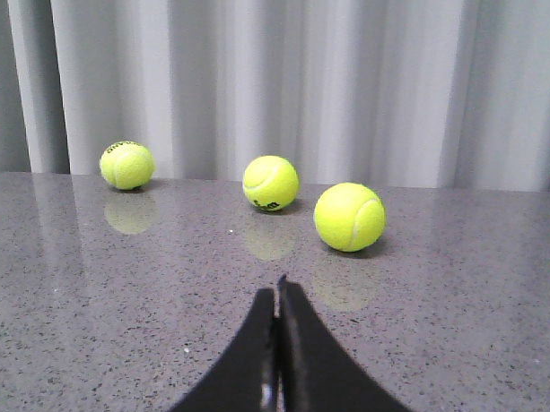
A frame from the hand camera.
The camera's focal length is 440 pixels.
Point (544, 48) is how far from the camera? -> I'd estimate 59.2 centimetres.
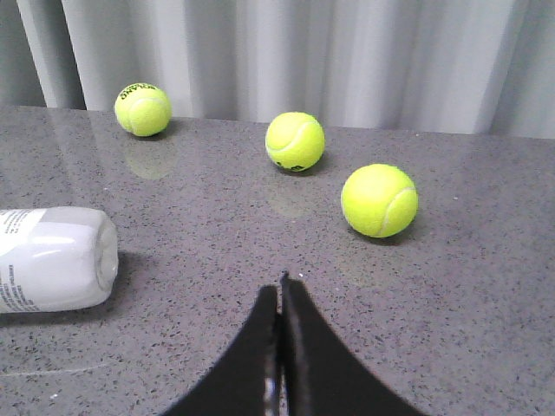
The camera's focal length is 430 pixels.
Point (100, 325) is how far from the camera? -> I'd estimate 30.7 centimetres.
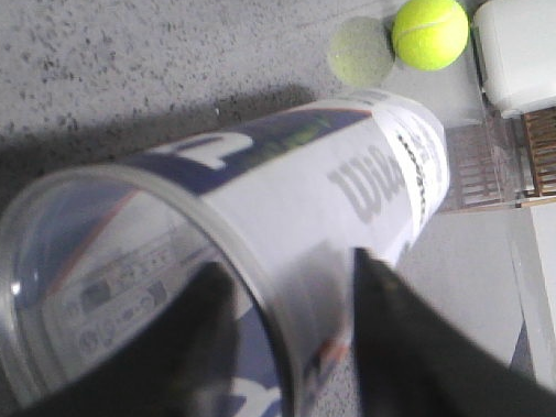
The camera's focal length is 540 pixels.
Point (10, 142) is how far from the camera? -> I'd estimate 13.8 centimetres.
